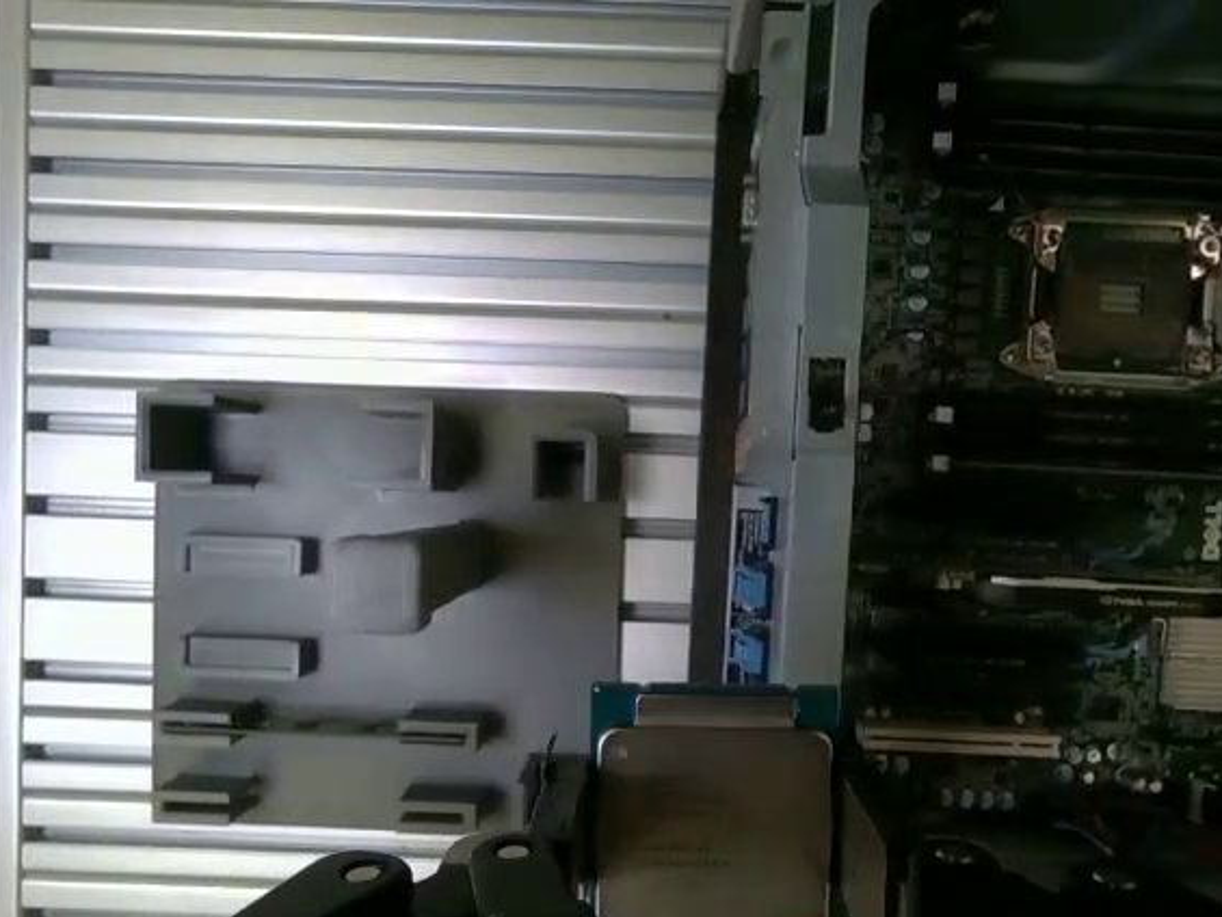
The real width of the grey fixture tray is roughly 215 millimeters.
The grey fixture tray sits 258 millimeters from the camera.
The grey fixture tray at pixel [383, 606] and the cpu at pixel [716, 838] sit about 142 millimeters from each other.
The estimated depth of the cpu from the camera is 155 millimeters.
